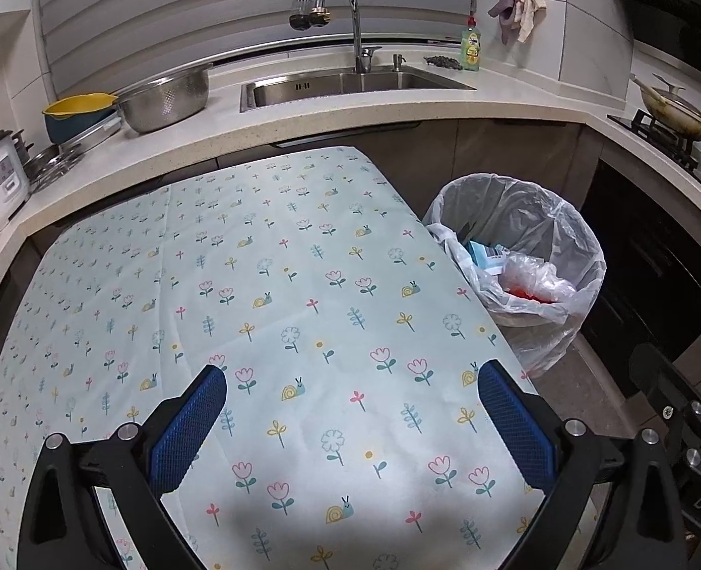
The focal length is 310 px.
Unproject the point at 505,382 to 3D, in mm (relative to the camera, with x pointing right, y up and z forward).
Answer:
(52, -33, 92)

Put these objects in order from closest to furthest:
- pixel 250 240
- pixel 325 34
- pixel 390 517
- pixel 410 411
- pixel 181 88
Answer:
pixel 390 517
pixel 410 411
pixel 250 240
pixel 181 88
pixel 325 34

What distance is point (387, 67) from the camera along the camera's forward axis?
867 millimetres

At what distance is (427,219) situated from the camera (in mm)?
378

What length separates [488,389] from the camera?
0.102 metres

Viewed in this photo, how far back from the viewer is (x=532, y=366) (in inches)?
12.28

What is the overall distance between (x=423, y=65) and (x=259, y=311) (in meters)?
1.085

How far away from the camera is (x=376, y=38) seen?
0.875 metres

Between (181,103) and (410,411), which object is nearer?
(410,411)

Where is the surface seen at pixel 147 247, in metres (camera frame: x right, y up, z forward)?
(-0.279, 0.050, 0.360)

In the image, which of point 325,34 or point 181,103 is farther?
point 325,34

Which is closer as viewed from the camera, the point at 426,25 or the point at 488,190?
the point at 488,190

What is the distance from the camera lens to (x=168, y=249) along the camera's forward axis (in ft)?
1.149

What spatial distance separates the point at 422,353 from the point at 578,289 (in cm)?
27.2

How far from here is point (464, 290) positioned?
276 millimetres

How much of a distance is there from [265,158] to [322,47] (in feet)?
2.224

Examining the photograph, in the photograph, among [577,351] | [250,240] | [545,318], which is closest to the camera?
[545,318]

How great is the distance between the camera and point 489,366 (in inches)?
4.05

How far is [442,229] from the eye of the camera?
327 millimetres

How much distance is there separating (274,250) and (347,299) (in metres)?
0.108

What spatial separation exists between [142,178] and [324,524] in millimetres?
576

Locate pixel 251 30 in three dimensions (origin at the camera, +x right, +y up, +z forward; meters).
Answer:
(-0.330, 0.842, 0.735)

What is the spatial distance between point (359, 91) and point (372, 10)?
366 millimetres
